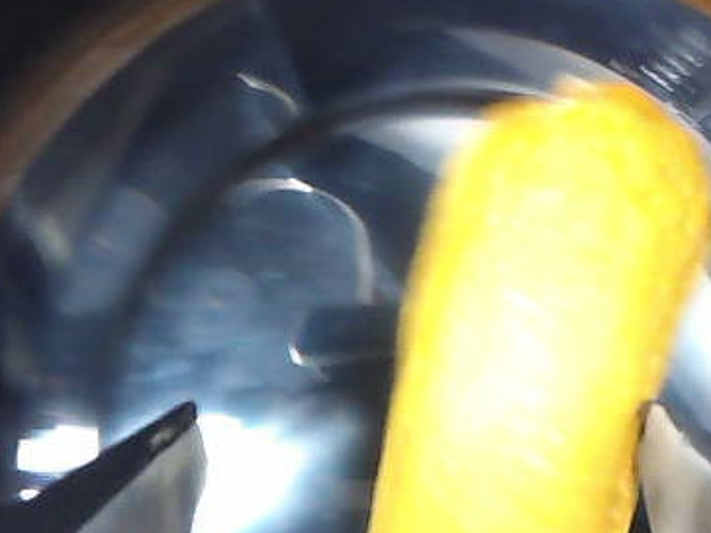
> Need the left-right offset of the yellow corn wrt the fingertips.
Maybe 1.6 cm right.
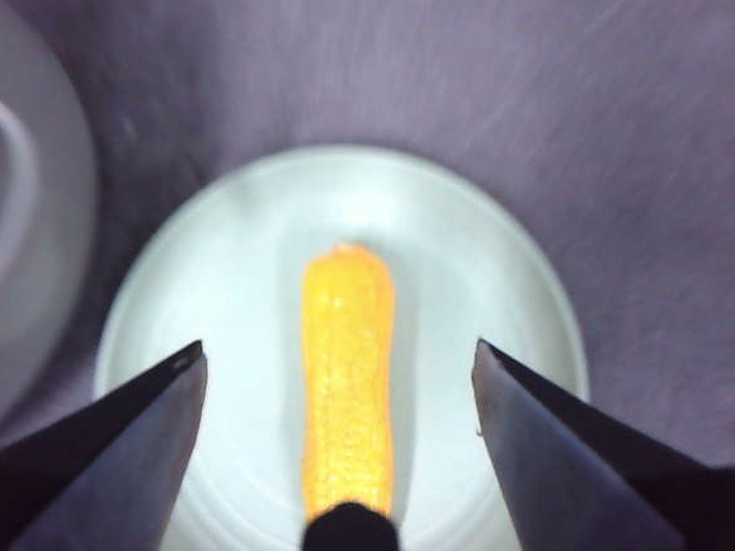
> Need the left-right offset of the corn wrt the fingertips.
Maybe 0.3 cm right.
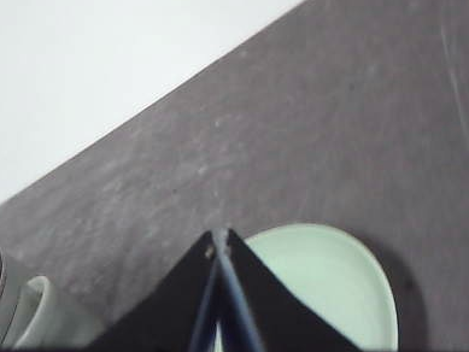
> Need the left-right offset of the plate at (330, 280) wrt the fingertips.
Maybe 7.5 cm right.
